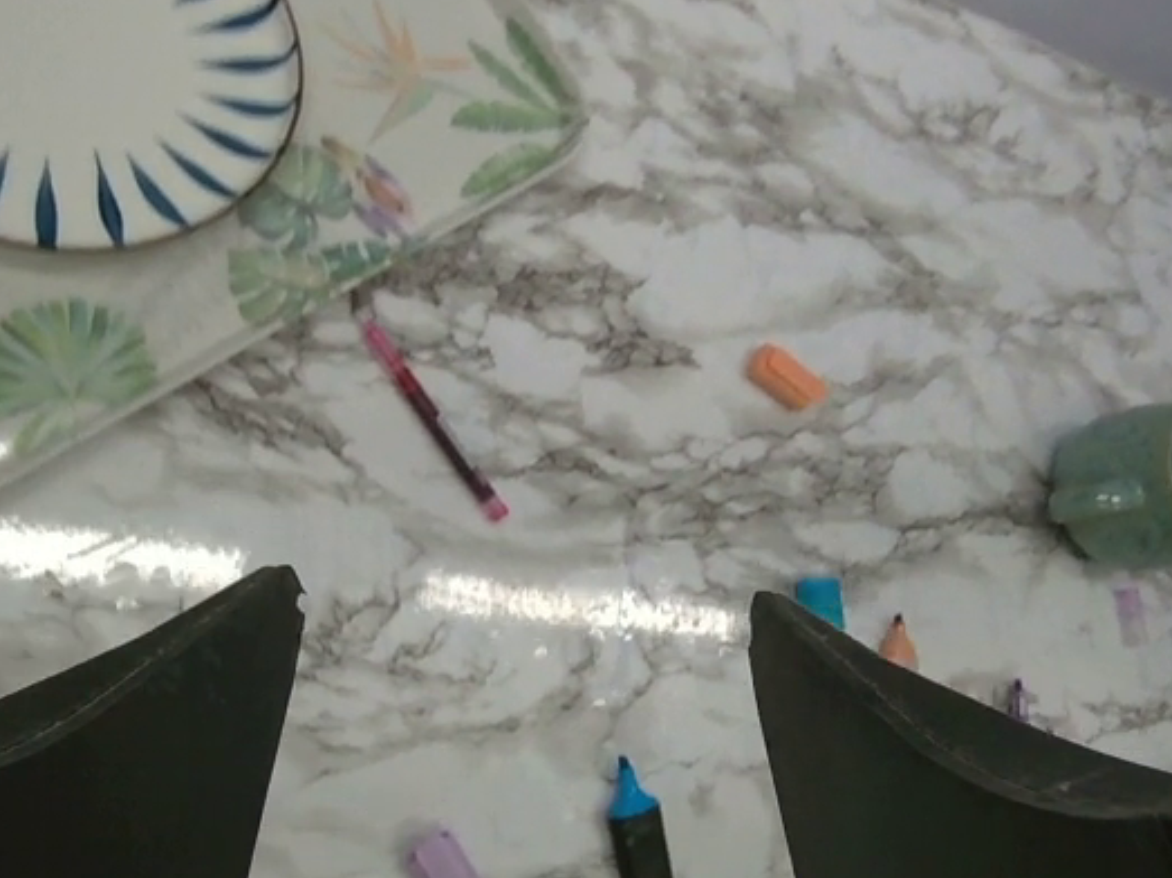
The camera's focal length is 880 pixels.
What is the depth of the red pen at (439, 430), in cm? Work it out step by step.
Actual size ≈ 13.2 cm
Edges: (349, 296), (500, 519)
Apparent size = √((500 - 349)² + (519 - 296)²) = 269 px
Distance = focal length × actual size / apparent size = 880 × 13.2 / 269 = 43.2 cm
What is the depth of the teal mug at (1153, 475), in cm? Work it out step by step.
Actual size ≈ 10.1 cm
Edges: (1150, 404), (1159, 567)
Apparent size = √((1159 - 1150)² + (567 - 404)²) = 163 px
Distance = focal length × actual size / apparent size = 880 × 10.1 / 163 = 54.5 cm
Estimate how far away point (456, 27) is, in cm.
47.1
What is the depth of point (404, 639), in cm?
41.2
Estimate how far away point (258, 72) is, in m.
0.411
